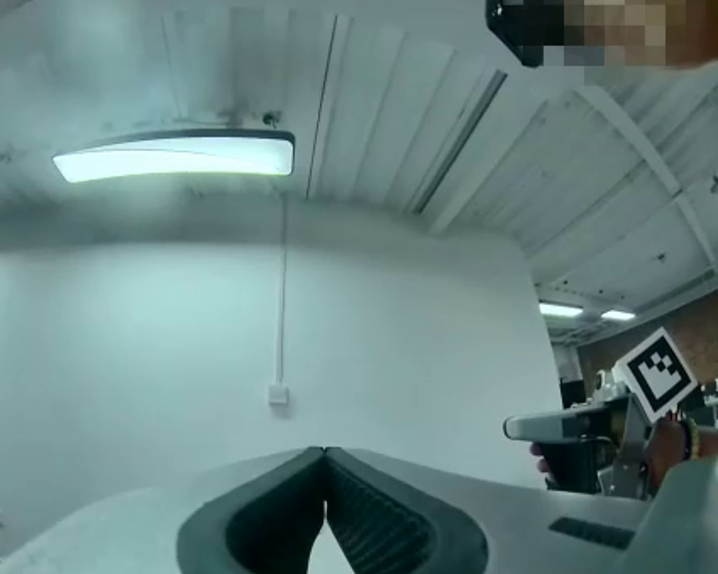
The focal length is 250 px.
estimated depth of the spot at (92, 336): 0.9 meters
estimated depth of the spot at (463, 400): 1.4 meters
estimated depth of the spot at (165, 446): 0.8 meters
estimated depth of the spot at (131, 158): 0.9 meters
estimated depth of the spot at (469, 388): 1.4 meters
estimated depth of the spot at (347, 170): 1.6 meters
